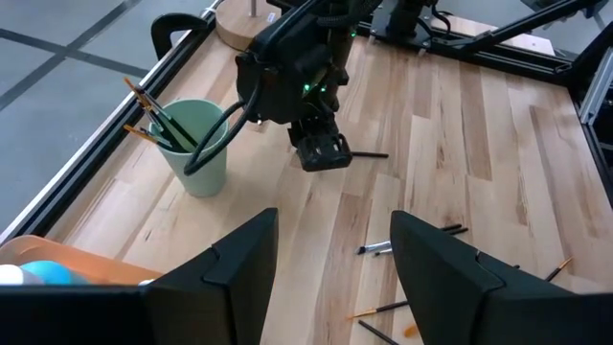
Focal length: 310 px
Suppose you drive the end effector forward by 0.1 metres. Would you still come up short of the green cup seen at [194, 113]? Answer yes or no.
Yes
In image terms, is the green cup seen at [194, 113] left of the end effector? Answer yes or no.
Yes
